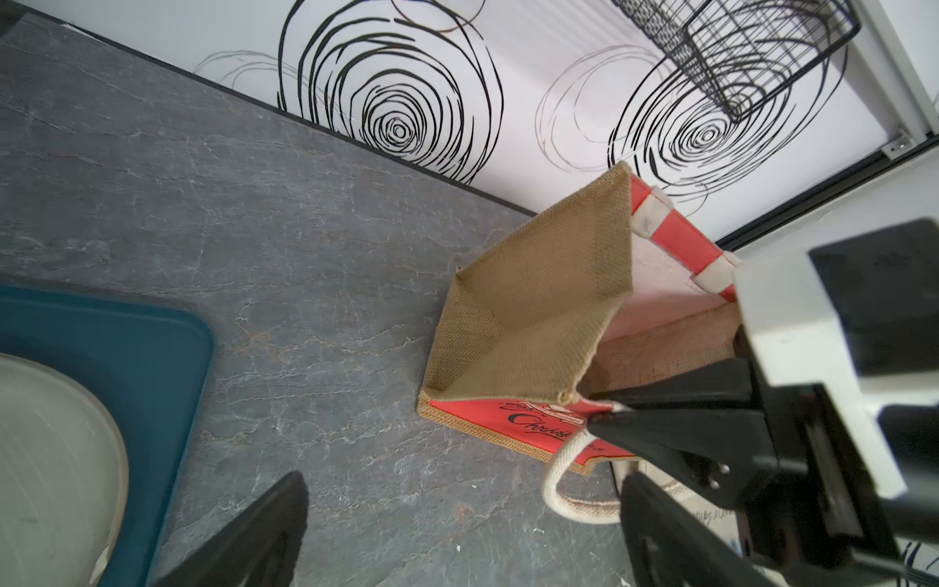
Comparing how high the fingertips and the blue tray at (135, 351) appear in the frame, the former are lower.
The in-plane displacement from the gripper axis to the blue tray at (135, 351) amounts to 10.3 inches to the left and 2.6 inches down.
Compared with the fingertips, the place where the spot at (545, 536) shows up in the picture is lower.
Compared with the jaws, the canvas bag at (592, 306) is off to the right.
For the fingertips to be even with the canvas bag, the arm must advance 4.5 inches.
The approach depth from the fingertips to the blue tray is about 5.9 inches.
